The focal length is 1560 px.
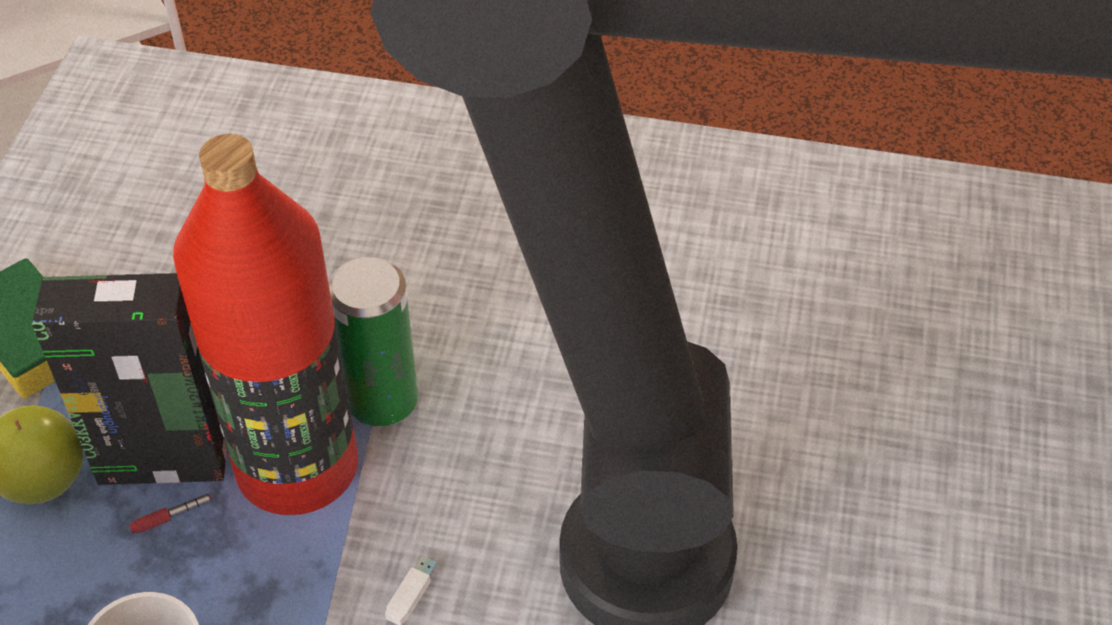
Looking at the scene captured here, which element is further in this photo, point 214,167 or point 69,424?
point 69,424

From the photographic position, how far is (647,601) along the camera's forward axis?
1.005 m

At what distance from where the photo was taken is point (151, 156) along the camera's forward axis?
4.305ft

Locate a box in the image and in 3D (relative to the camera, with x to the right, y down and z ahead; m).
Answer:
(131, 377), at (-0.274, 0.042, 1.007)

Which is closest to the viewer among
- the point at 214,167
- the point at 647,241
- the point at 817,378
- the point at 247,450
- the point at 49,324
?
the point at 647,241

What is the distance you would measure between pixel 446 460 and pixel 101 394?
246mm

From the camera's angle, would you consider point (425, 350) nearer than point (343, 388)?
No

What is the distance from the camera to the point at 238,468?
1065mm

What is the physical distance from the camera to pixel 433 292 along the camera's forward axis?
47.91 inches

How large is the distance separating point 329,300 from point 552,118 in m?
0.318

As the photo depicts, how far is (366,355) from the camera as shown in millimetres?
1064

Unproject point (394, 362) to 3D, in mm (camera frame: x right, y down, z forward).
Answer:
(-112, 35, 1079)

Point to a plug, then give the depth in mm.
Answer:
(166, 514), 1076 mm

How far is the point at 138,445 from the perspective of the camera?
1.066m

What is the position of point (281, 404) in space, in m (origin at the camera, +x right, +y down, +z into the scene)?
(-0.174, 0.058, 0.987)

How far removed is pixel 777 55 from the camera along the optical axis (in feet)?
7.524

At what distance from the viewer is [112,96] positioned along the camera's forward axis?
1.359m

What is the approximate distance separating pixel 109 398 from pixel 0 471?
99mm

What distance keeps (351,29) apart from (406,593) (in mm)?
1441
